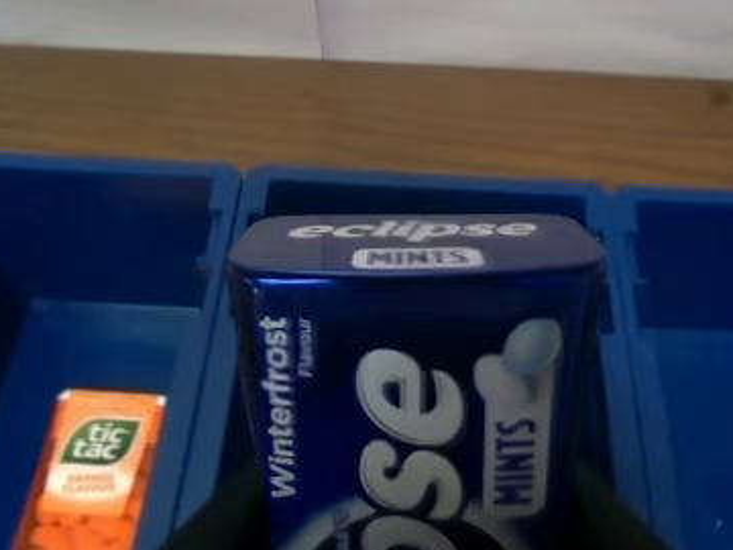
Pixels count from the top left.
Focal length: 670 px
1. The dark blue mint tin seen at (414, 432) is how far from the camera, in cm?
It's roughly 6.9 centimetres from the lens.
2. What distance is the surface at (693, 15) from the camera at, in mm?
271 millimetres or so.
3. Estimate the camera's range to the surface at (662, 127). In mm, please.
The surface at (662, 127) sits about 291 millimetres away.
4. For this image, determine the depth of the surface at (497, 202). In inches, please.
Roughly 7.2 inches.
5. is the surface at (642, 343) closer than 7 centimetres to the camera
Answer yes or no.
no
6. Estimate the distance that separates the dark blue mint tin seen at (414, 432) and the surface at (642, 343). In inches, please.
~4.3 inches
